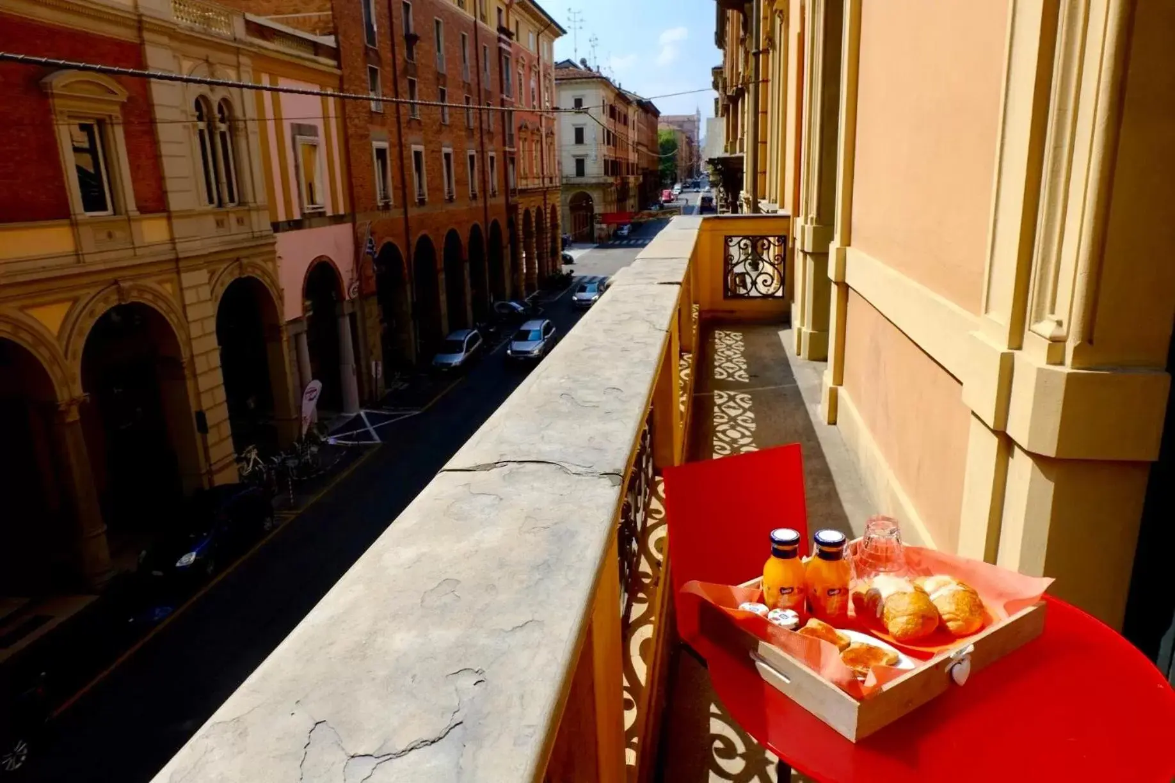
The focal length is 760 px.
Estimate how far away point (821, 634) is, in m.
1.970
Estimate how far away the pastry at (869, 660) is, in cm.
187.8
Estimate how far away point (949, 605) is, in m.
2.055
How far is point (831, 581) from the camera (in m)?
2.158
